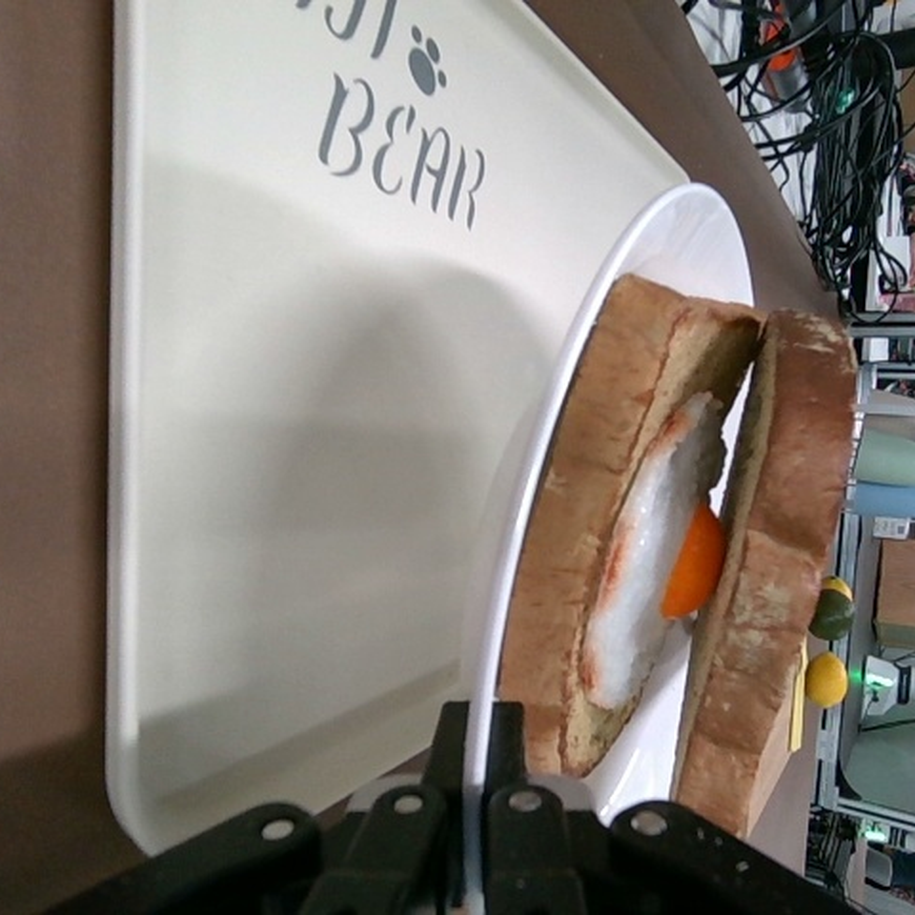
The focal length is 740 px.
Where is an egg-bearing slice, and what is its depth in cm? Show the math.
Pixel: (681, 466)
Endpoints: (598, 704), (703, 393)
Span in the image = sqrt((703 - 598)^2 + (704 - 393)^2) = 328 px
True span ≈ 8.6 cm
Distance from the camera = focal length * true span / span in the image = 740 * 8.6 / 328 = 19.4 cm
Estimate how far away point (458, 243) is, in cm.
25.8
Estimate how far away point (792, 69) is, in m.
0.646
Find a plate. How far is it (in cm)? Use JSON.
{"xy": [685, 243], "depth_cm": 20.1}
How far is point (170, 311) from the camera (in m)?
0.166
